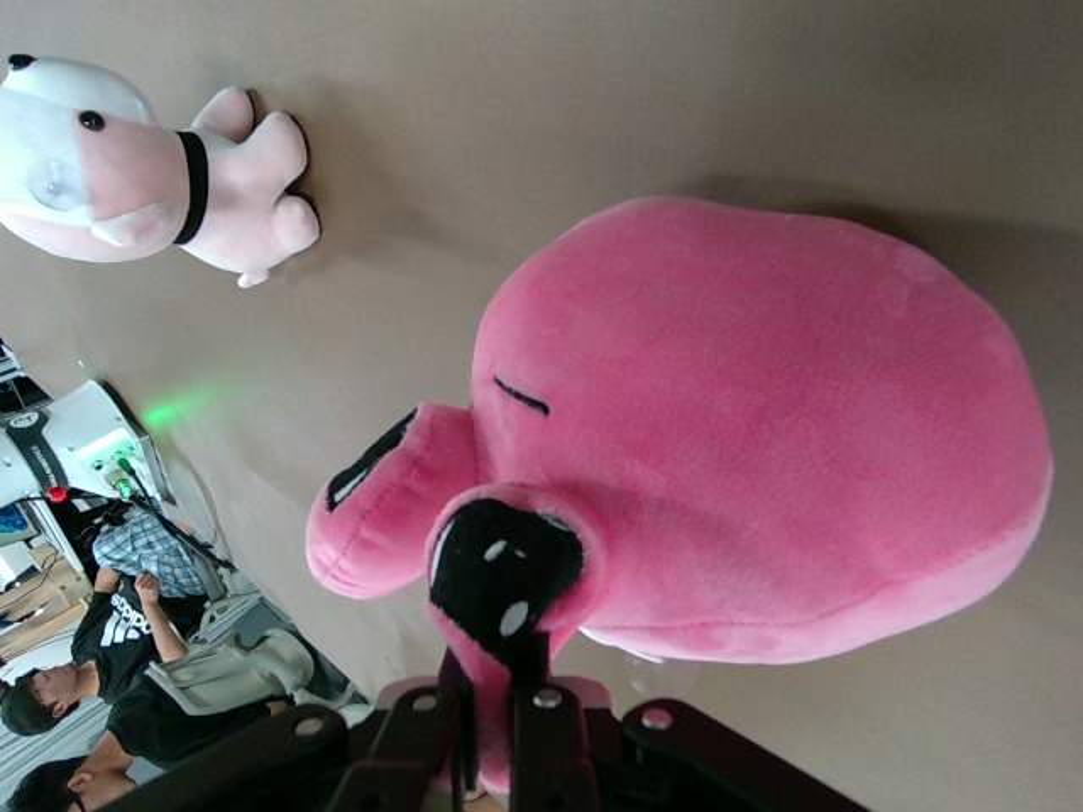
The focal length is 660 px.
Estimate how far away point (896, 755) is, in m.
0.366
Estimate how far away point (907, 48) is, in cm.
21.8
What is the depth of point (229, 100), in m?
0.449
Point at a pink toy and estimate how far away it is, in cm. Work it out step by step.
Pixel: (762, 440)
Opposite edges: (332, 590), (1002, 323)
Apparent size = sqrt((1002 - 332)^2 + (590 - 323)^2) = 721 px
Physical size ≈ 19.9 cm
Depth = focal length * physical size / apparent size = 660 * 19.9 / 721 = 18.2 cm
